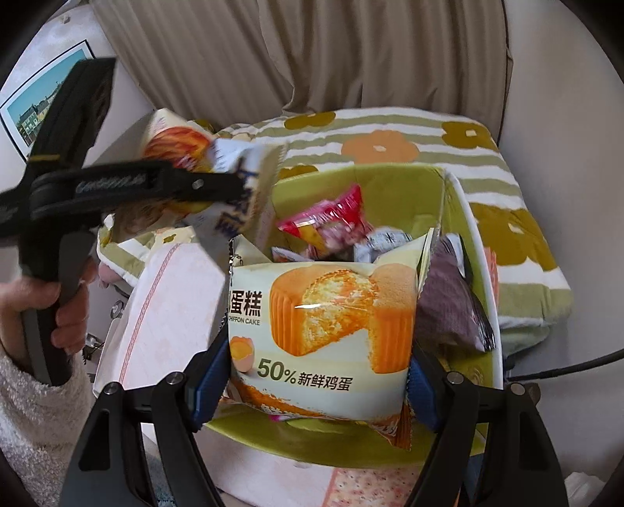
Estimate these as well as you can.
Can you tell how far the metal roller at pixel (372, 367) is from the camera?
I'd need a view that shows the metal roller, and this one doesn't.
distance the bag at pixel (183, 144) and the point at (145, 191)
2.7 inches
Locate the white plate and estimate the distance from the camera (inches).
I can't spot any white plate.
Distance of the point at (370, 349) from the lens?
3.2 inches
Which lies at a shorter distance from the camera: the point at (278, 189) or the purple packet?
the purple packet
Do you have the green box in sight?
yes
From where this photo was taken, how far away is the chiffon cake packet?
3.3 inches
